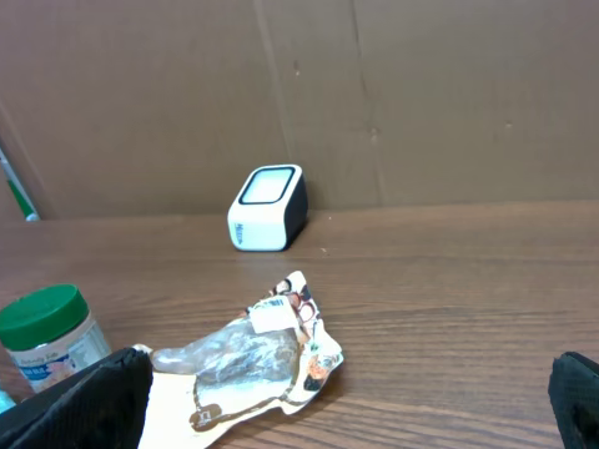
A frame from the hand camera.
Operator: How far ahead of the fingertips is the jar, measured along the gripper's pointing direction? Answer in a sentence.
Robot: I'd say 197 millimetres.
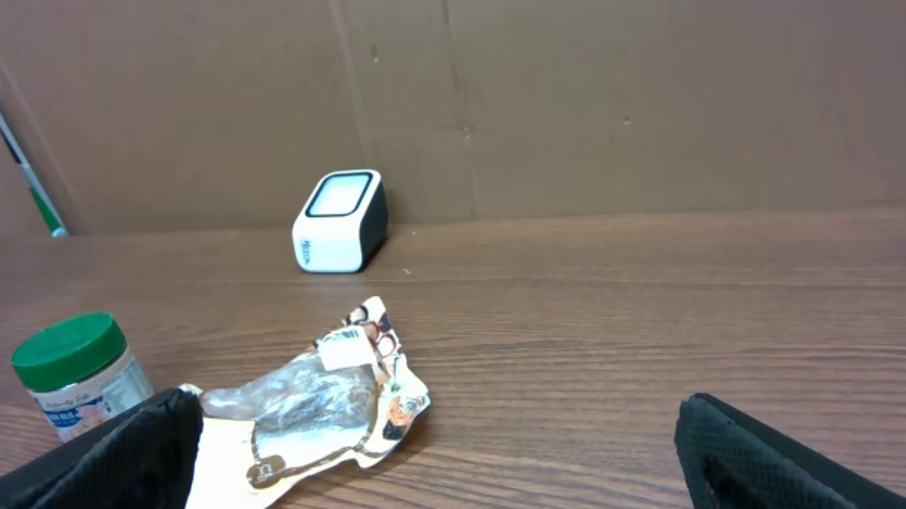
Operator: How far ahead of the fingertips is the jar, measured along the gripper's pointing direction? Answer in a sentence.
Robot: I'd say 198 millimetres.
